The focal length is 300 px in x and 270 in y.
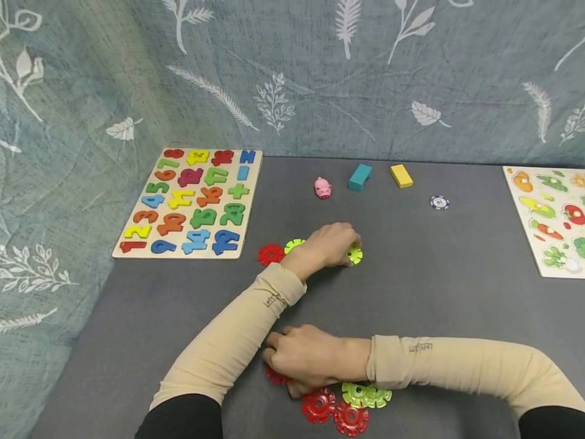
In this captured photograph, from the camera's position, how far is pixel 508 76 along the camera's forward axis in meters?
0.477

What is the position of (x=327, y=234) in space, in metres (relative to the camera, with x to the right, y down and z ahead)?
(0.056, 0.026, 0.469)

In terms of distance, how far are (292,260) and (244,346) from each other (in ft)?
0.417

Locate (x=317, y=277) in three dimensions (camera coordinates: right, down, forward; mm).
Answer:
(46, 114, 534)

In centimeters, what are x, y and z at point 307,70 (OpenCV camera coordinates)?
(2.8, -28.6, 52.3)

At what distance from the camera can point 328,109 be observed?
1.928 feet

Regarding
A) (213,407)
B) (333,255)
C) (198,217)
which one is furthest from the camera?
(198,217)

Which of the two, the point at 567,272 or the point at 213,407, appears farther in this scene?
the point at 567,272

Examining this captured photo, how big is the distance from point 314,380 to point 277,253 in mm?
246

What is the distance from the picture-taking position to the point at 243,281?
54.7 cm

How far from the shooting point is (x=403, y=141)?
63.1 centimetres

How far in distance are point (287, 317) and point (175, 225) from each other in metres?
0.284

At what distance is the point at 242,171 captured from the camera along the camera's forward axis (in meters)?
0.670

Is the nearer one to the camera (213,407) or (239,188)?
(213,407)

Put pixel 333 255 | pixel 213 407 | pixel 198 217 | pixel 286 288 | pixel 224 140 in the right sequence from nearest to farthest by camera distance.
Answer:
pixel 213 407 < pixel 286 288 < pixel 333 255 < pixel 198 217 < pixel 224 140

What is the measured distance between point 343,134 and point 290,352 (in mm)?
475

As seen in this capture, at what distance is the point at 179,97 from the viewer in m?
0.606

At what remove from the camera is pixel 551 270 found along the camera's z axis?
18.99 inches

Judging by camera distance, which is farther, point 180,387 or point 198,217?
point 198,217

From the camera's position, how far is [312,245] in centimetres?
44.3

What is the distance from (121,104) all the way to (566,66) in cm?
76.5

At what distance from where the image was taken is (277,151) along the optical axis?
0.698 meters

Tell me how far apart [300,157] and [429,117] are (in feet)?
0.960
